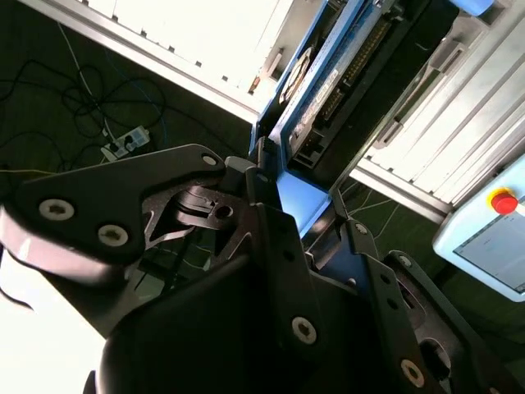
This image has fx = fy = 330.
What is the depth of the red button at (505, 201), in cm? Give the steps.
True size ≈ 2.9 cm
Opposite edges: (498, 213), (510, 194)
Size in the image = √((510 - 498)² + (213 - 194)²) = 22 px
Distance from the camera = focal length · true size / size in the image = 330 · 2.9 / 22 = 43.5 cm
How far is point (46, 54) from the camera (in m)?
1.250
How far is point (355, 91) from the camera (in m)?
0.123
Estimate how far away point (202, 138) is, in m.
1.374
